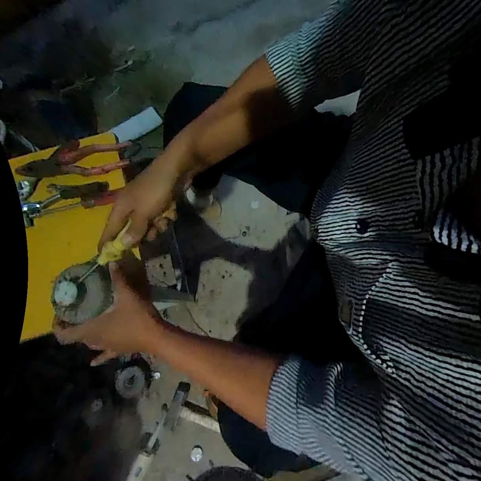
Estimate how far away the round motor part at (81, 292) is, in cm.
34.2
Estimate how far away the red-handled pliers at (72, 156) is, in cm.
45.5
